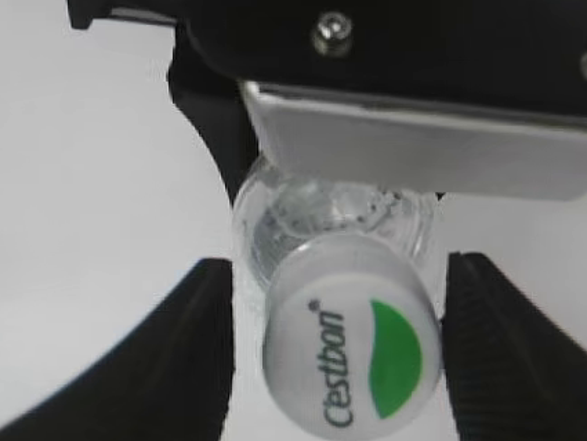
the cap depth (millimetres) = 115
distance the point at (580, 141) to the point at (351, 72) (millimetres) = 39
